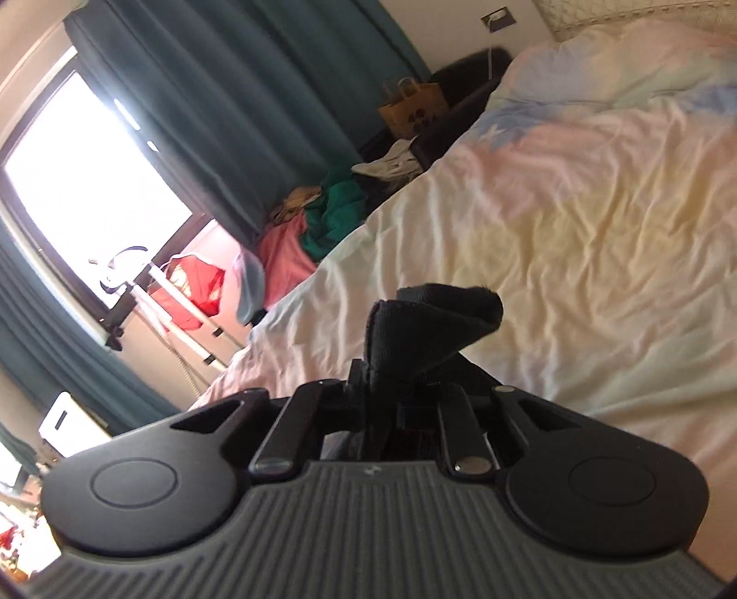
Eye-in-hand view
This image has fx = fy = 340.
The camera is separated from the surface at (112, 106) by 102.8 centimetres.
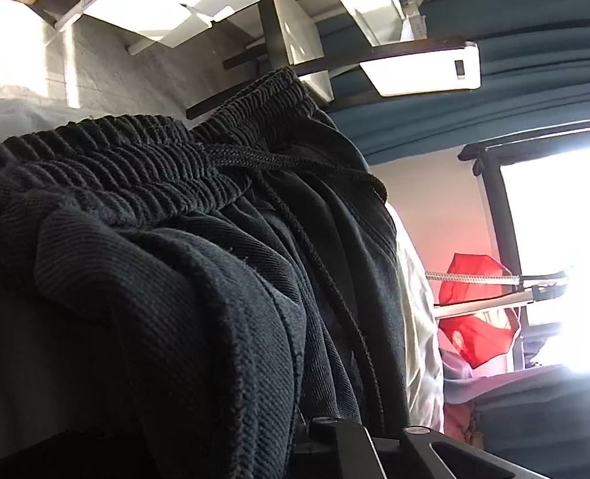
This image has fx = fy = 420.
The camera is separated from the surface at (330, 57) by 116.4 centimetres.
